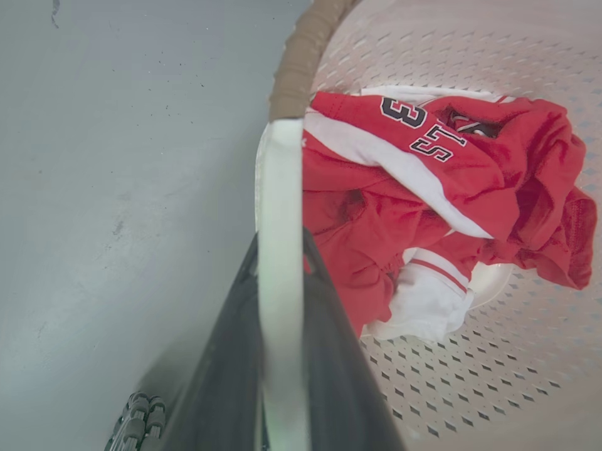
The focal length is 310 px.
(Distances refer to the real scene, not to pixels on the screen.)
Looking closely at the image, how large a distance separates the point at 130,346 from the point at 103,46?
41.4 cm

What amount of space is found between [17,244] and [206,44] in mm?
367

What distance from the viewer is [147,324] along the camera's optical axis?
424 mm

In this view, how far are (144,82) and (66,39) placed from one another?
0.109 metres

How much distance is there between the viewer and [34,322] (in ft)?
1.263

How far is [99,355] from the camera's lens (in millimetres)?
413

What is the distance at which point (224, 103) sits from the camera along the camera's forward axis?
1.408ft

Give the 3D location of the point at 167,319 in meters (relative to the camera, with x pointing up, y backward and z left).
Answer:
(-0.132, -0.428, 0.189)

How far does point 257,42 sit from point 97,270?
0.386 meters

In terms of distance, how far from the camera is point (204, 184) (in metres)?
0.430

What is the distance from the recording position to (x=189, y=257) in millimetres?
419

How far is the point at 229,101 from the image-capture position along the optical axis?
43.0 cm

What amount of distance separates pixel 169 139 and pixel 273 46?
195mm

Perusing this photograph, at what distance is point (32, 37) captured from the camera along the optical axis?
362mm

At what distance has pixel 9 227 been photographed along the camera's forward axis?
0.370 meters

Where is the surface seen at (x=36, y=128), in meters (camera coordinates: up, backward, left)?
(0.127, -0.375, 0.345)

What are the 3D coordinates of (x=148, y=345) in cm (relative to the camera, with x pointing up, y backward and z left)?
(-17.0, -42.8, 21.5)

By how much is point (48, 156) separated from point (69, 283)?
0.556 ft
